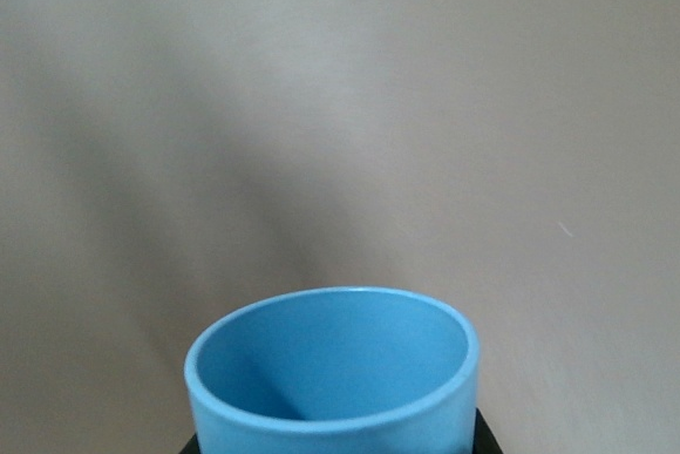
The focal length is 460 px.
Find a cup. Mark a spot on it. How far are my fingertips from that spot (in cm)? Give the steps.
Where the fingertips would meet: at (348, 424), depth ≈ 16.4 cm
Cup: at (334, 394), depth ≈ 16.5 cm
Ahead = object depth - fingertip depth = 16.5 - 16.4 = 0.1 cm
Right of the fingertips ≈ -0.5 cm
Down from the fingertips ≈ -1.0 cm
Total distance = √(ahead² + right² + down²) = √(0.1² + (-0.5)² + (-1.0)²) = 1.1 cm
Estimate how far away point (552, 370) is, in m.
0.283
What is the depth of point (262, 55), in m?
0.322
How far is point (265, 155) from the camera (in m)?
0.317
